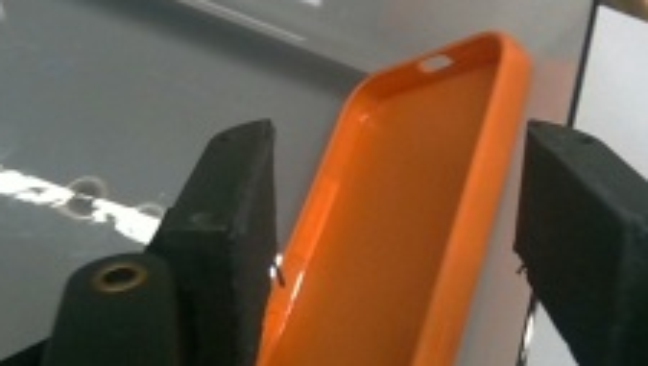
### Give the range difference of the box floor at column 21, row 177 relative to the orange phone case at column 381, row 272. [centimeters]
3.1

### Give the range difference of the surface at column 332, row 53 relative to the surface at column 324, row 280. [centimeters]
4.3

### Give the range difference of the surface at column 182, row 79 relative to the surface at column 347, row 278. [centimeters]
3.9

### Please compute the straight-line distance between the box floor at column 21, row 177 and the orange phone case at column 381, row 272. [centimeters]
12.3

